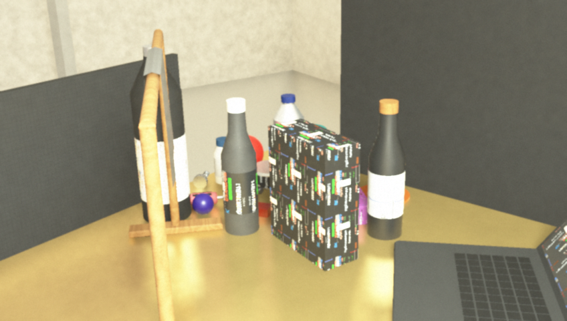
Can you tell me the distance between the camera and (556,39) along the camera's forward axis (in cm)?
130.7

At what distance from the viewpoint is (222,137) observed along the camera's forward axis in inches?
51.74

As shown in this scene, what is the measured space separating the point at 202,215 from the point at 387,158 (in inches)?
14.37

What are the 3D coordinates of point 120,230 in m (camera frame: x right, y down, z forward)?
(-0.287, 0.123, 1.137)

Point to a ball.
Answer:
(202,204)

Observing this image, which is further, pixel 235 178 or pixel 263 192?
pixel 263 192

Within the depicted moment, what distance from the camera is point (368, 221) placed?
3.586 feet

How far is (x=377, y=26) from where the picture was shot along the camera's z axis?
61.83 inches

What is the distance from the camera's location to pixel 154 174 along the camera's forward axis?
57.3 centimetres

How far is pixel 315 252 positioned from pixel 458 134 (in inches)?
25.83

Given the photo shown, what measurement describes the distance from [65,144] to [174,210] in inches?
18.58

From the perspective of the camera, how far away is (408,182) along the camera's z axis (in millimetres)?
1643

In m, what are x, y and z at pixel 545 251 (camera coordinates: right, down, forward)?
(0.398, 0.139, 0.987)

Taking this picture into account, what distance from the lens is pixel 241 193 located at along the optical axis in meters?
1.079

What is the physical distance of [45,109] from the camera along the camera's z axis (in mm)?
1396

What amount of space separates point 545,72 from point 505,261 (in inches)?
20.95

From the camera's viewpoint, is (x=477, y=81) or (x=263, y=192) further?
(x=477, y=81)

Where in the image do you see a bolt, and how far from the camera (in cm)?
[201, 180], 129.3 cm

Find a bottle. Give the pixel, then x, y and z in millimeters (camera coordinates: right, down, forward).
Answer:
(239, 174), at (-72, 23, 1067)

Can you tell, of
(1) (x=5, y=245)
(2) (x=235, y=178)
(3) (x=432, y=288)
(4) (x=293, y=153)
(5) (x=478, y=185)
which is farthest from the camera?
(5) (x=478, y=185)
